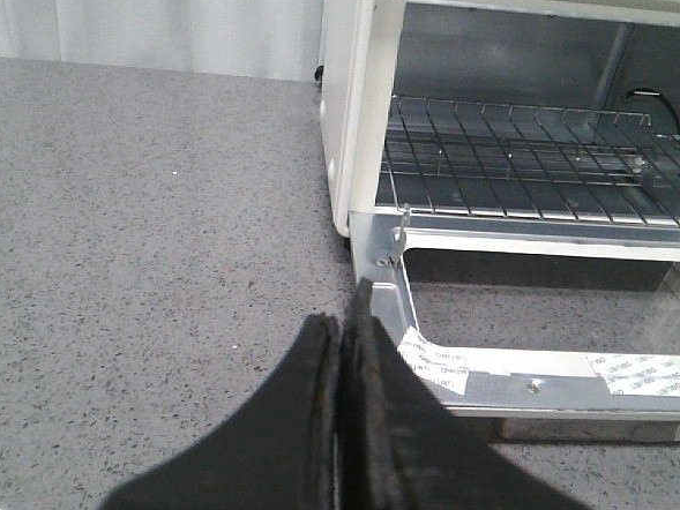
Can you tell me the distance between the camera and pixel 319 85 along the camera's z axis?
0.71 meters

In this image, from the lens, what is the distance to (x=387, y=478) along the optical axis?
6.5cm

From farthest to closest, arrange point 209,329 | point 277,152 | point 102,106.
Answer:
point 102,106, point 277,152, point 209,329

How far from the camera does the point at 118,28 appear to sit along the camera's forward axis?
66.8 cm

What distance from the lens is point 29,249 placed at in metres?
0.39

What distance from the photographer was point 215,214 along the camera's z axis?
44.5 cm

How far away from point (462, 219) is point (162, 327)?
0.686 feet

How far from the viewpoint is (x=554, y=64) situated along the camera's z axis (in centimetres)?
54.9

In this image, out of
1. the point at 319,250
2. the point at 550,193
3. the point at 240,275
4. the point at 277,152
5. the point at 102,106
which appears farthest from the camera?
the point at 102,106

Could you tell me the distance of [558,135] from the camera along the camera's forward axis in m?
0.55

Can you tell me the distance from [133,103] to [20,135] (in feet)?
0.41

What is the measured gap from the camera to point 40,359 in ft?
1.02

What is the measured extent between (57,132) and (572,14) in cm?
45.2

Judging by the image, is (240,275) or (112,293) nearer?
(112,293)

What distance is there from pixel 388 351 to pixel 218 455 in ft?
0.14

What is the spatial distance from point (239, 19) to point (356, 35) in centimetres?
41.0

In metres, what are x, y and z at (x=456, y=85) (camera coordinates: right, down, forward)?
(0.117, -0.170, 0.560)

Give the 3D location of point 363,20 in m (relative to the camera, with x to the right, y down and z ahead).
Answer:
(0.013, -0.131, 0.310)

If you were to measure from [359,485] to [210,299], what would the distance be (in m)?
0.30

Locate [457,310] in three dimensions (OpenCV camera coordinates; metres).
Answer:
(0.078, 0.037, 0.378)

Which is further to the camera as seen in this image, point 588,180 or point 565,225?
point 588,180

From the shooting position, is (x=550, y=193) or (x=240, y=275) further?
(x=550, y=193)

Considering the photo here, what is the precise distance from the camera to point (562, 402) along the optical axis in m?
0.28
